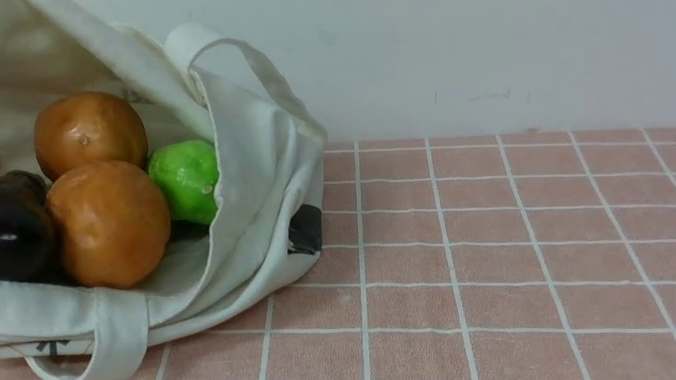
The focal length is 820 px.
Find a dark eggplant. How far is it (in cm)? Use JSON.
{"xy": [4, 229], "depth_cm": 35.5}
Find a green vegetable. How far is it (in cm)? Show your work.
Position in the image: (188, 181)
Endpoints: (183, 141), (183, 222)
Apparent size = 222 − 141 = 81 px
True size ≈ 4.2 cm
Depth = focal length × true size ÷ apparent size = 820 × 4.2 ÷ 81 = 42.5 cm
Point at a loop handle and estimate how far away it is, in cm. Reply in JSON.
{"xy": [97, 345], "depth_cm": 34.4}
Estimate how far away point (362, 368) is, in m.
0.362
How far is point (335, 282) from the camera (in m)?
0.418
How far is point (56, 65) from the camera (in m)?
0.432
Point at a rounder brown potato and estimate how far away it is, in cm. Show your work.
Position in the image: (90, 134)
Endpoints: (33, 141), (143, 124)
Apparent size = √((143 − 33)² + (141 − 124)²) = 111 px
True size ≈ 5.8 cm
Depth = focal length × true size ÷ apparent size = 820 × 5.8 ÷ 111 = 42.8 cm
